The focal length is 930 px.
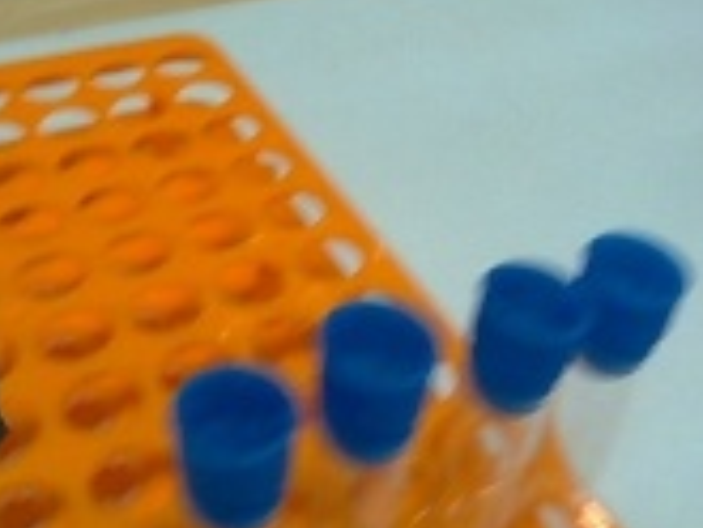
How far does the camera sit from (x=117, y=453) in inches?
7.72

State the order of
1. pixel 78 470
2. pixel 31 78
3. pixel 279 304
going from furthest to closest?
pixel 31 78, pixel 279 304, pixel 78 470

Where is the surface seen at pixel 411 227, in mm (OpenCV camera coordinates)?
(21, -13, 334)

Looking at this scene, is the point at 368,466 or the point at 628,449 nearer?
the point at 368,466

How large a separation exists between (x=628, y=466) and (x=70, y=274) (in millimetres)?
160

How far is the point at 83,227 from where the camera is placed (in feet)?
0.81

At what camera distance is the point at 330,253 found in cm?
25.2

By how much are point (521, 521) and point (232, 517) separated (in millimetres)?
85

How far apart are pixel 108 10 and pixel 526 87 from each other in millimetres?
223

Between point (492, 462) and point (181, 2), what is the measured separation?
0.40 meters

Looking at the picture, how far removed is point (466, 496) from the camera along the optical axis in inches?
6.50

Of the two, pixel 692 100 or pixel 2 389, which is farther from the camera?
pixel 692 100

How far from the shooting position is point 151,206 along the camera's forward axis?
0.26 meters

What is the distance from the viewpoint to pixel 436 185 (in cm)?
35.4

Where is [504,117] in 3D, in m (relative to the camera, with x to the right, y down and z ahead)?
(0.066, -0.063, 0.394)

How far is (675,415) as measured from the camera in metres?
0.28

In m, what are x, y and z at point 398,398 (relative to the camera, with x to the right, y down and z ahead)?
(0.006, 0.017, 0.118)

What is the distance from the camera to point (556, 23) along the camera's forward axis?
46.4cm

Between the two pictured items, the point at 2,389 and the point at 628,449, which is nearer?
the point at 2,389

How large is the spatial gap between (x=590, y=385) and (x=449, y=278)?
164 millimetres

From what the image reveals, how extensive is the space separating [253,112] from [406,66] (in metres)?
0.14

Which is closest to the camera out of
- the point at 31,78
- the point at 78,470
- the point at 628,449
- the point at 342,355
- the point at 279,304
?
the point at 342,355

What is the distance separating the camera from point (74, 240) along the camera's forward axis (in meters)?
0.24
